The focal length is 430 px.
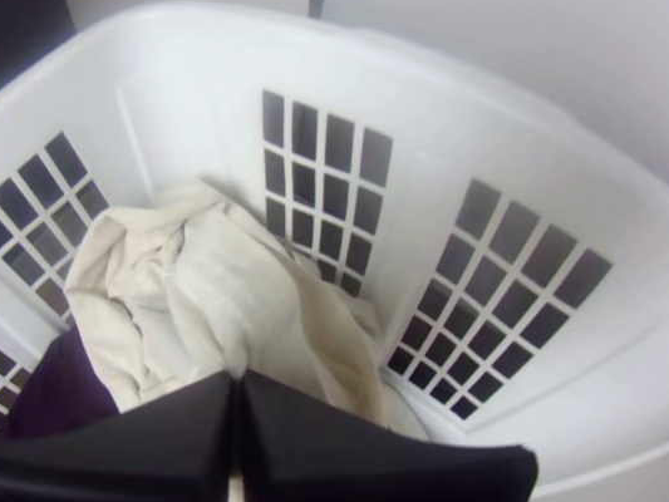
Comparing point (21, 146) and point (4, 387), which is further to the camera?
point (4, 387)

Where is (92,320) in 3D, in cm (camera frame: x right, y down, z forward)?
(-14.7, 4.3, 23.3)

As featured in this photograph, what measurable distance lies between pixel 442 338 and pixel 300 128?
0.16m

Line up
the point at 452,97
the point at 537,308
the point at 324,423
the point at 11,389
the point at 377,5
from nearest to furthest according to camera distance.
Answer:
the point at 324,423 < the point at 452,97 < the point at 537,308 < the point at 11,389 < the point at 377,5

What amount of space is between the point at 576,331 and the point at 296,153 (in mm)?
180

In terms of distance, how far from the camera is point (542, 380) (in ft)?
0.75

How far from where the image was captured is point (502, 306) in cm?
22.3

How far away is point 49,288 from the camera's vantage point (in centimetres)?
24.3

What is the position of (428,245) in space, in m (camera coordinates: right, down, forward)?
(0.052, -0.003, 0.233)

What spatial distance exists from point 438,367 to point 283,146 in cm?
18.0

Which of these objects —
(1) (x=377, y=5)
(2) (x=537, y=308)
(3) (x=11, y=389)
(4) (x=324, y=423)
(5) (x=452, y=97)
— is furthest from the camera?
(1) (x=377, y=5)

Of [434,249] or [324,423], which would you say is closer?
[324,423]

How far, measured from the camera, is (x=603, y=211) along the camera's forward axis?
15.8cm

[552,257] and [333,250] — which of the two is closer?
[552,257]

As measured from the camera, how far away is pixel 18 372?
0.24 metres

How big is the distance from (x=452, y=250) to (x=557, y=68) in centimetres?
20.8

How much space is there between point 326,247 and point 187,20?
0.551ft

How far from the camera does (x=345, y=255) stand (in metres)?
0.28

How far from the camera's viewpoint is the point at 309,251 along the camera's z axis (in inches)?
11.83

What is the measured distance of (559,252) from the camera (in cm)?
18.2

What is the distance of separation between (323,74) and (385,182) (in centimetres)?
6.3

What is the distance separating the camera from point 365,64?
183 millimetres

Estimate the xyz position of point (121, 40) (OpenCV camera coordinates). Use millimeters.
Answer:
(-119, -128, 212)
